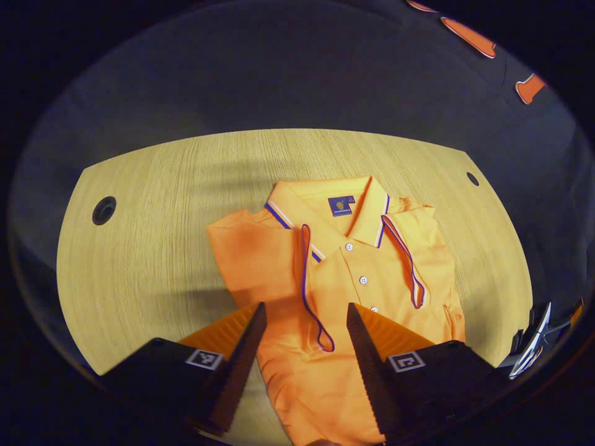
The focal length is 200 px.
- Of the two, pixel (289, 355) and pixel (367, 349), which is closest to the camera?
= pixel (367, 349)
- Tell me how far it is between pixel (379, 214) and pixel (285, 192). Report lengths in m. A rough figure will do. Number only.
= 0.13
- Order pixel (285, 192) and pixel (412, 353) by distance to the camera: which is closest?
= pixel (412, 353)
- Answer this for the image: pixel (248, 111) closer to the camera than pixel (458, 324)?
= no
- Let me know the depth of pixel (379, 214). Report lengths in m. A rough figure will do. Number only.
= 0.26
- If you stretched a string from pixel (367, 349) straight to pixel (289, 355), how long would it be in m? A rough figure will do. Number only.
= 0.12
